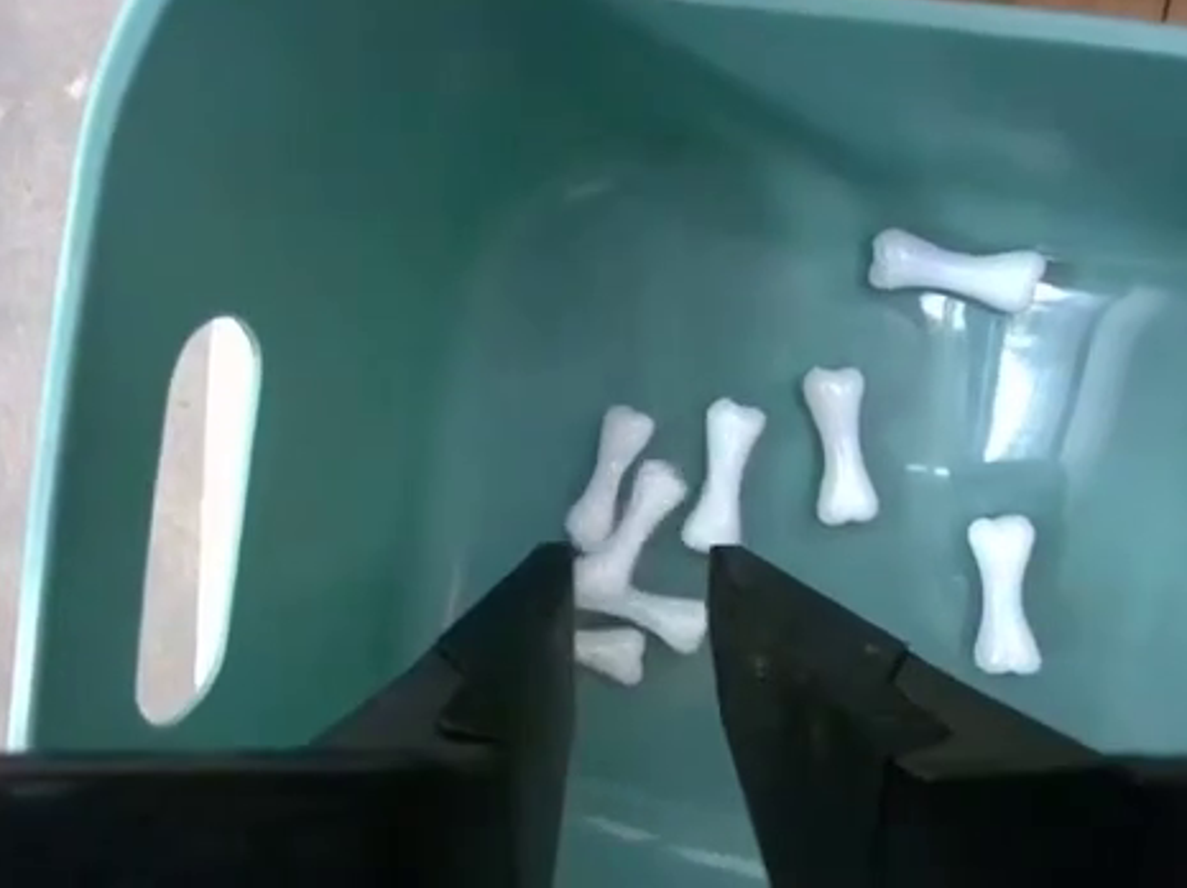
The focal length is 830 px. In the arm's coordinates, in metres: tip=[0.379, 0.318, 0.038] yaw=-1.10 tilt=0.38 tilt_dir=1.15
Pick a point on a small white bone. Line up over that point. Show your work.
Small white bone: at (626, 427)
Going straight down, the gripper lands at: (674, 540)
Gap right in the picture ≈ -0.008 m
Gap up in the picture ≈ 0.019 m
Picture right, in the arm's axes = (cos(yaw), sin(yaw)) = (cos(-1.10), sin(-1.10)) = (0.454, -0.891)
Picture up, in the arm's axes = (-sin(yaw), cos(yaw)) = (0.891, 0.454)
Move = gap right * picture right + gap up * picture up = -0.008 * (0.454, -0.891) + 0.019 * (0.891, 0.454) = (0.013, 0.016) m
New position = tip + move = (0.379, 0.318) + (0.013, 0.016) = (0.392, 0.334) m
Distance to move = sqrt(0.013^2 + 0.016^2) = 0.021 m
Lined up already (within 0.02 m)? 0.021 >= 0.02, so no
